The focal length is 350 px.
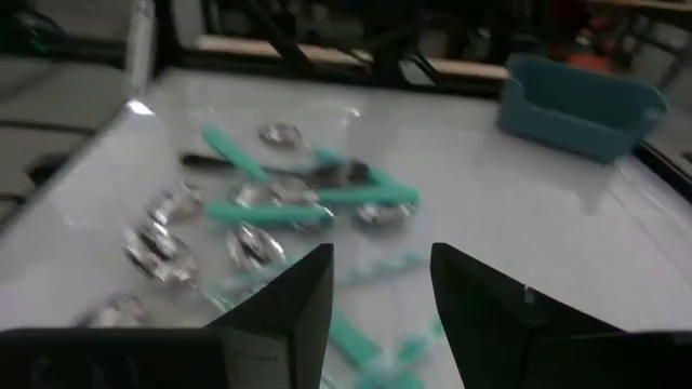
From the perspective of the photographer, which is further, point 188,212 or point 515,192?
point 515,192

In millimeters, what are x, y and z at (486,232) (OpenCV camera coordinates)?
(136, 37, 346)

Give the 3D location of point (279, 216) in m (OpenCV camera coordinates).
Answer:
(-0.061, 0.019, 0.309)

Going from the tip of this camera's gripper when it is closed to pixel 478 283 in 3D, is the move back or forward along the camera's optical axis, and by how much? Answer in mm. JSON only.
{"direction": "back", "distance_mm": 33}

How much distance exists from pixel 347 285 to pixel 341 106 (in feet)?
1.054

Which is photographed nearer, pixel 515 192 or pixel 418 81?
pixel 515 192

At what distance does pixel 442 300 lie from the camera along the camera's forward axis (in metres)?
0.095

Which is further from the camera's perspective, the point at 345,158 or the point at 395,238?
the point at 345,158

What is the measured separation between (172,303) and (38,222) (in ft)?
0.506

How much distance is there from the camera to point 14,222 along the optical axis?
0.293 m

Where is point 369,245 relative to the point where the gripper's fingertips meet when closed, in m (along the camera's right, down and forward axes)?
(0.008, 0.027, 0.206)

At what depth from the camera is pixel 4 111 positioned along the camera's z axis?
184.7 centimetres

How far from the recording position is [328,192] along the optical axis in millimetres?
345

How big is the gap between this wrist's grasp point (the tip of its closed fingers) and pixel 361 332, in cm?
16.2

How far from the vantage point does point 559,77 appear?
531 millimetres

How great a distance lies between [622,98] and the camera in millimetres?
508

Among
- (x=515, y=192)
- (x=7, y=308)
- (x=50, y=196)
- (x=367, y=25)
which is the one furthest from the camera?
(x=367, y=25)

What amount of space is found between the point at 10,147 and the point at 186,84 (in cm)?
172.7

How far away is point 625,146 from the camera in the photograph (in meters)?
0.454

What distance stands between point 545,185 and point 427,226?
18.2 cm

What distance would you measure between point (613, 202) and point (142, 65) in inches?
25.23

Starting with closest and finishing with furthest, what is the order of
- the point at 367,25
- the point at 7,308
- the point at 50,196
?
the point at 7,308 → the point at 50,196 → the point at 367,25

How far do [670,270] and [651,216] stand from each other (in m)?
0.085

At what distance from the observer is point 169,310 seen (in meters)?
0.246

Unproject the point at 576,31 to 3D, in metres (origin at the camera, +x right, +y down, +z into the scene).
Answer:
(1.809, -1.296, 2.739)

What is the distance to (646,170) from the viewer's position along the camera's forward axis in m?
0.469

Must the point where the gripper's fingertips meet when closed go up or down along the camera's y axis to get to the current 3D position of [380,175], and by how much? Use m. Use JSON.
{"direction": "up", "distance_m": 0.040}
